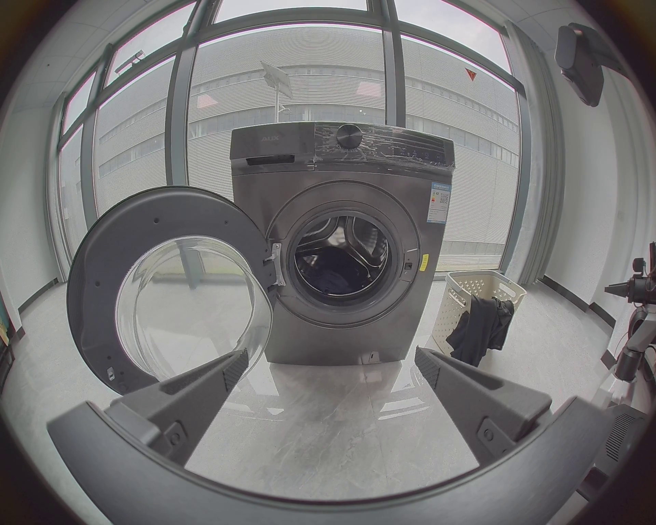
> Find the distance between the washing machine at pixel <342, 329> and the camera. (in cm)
Depth: 57.9cm.
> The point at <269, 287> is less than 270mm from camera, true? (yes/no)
no
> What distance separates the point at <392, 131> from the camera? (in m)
About 0.354m.
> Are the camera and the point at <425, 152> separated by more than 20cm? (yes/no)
yes
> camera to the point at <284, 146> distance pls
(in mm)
Estimated at 358mm.
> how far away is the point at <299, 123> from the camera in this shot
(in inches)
It's roughly 13.7in from the lens.
